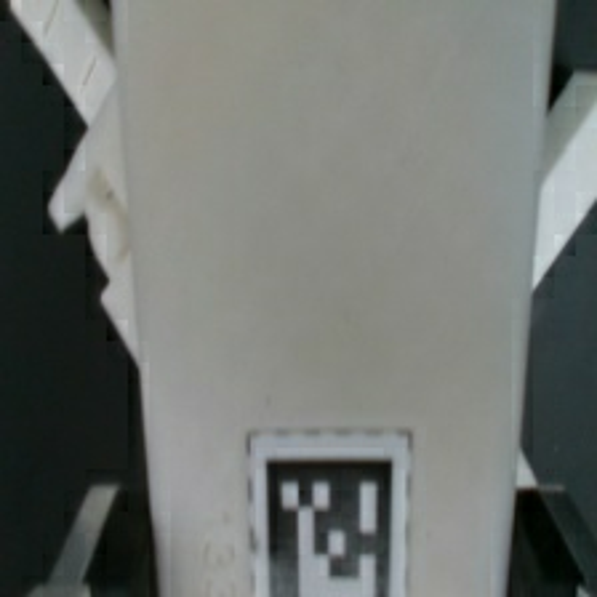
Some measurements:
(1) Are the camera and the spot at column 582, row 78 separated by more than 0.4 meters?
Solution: no
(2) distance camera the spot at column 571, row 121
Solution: ~0.193 meters
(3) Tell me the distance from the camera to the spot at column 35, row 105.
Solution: ~0.219 meters
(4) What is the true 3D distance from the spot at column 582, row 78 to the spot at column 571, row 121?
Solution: ~0.019 meters
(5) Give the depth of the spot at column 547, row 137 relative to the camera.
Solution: ~0.205 meters
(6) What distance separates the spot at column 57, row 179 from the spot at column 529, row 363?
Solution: ~0.264 meters
